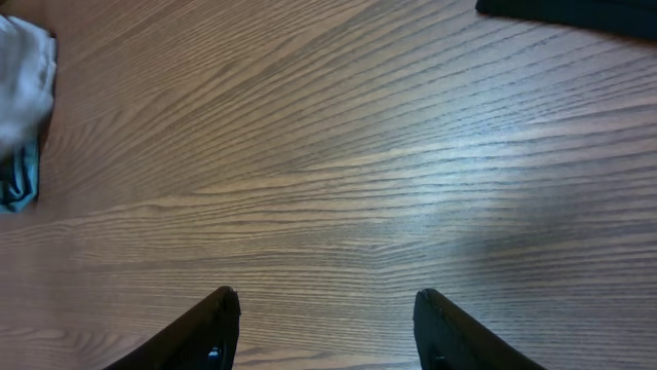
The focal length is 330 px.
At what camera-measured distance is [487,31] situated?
0.748 feet

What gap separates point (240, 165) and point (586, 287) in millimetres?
288

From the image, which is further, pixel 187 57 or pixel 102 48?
pixel 102 48

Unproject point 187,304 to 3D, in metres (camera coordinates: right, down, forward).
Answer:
(-0.154, 0.135, 0.369)

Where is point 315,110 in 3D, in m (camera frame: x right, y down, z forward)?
(-0.009, -0.063, 0.290)

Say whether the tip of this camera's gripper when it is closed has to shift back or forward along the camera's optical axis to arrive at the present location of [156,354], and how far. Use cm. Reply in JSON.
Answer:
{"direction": "back", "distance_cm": 3.7}

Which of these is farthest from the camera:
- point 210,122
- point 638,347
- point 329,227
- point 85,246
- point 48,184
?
point 48,184

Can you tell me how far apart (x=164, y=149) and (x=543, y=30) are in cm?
36.9

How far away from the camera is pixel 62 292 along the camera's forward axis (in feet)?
1.603

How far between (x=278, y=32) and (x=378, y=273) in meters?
0.231

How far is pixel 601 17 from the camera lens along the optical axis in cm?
19.7

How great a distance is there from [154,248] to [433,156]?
33.1cm

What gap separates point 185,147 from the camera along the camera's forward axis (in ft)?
1.192

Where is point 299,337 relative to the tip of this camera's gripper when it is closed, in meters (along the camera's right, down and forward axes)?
(-0.024, 0.106, 0.209)

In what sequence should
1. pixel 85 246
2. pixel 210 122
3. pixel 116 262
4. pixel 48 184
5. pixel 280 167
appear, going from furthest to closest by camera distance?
pixel 48 184
pixel 85 246
pixel 116 262
pixel 210 122
pixel 280 167

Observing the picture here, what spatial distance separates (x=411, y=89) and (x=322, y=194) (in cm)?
11.1

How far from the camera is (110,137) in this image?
425mm

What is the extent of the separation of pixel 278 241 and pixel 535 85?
23.6 centimetres

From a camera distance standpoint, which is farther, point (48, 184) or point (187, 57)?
point (48, 184)

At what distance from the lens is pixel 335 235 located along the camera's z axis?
0.284 meters

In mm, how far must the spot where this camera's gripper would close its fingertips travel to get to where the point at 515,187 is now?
184

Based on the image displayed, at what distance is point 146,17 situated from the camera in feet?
1.274

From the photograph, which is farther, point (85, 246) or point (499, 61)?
point (85, 246)

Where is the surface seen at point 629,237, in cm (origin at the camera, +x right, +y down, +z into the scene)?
(18.1, 3.2, 19.7)

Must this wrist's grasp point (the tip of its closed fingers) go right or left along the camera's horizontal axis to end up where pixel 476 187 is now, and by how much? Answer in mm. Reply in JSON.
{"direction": "right", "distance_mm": 107}

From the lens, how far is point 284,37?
302 millimetres

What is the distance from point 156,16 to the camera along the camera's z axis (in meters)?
0.381
